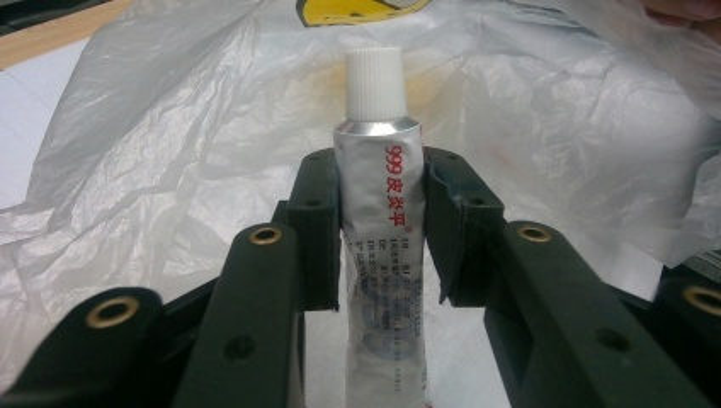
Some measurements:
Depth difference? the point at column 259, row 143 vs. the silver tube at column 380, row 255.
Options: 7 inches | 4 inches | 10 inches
7 inches
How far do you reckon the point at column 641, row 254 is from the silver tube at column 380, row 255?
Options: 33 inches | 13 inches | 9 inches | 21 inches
9 inches
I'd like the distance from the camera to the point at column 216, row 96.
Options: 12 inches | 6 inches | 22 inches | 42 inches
12 inches
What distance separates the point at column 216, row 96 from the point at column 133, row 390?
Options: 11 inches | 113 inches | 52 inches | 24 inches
11 inches
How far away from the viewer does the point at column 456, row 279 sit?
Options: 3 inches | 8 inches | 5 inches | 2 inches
3 inches
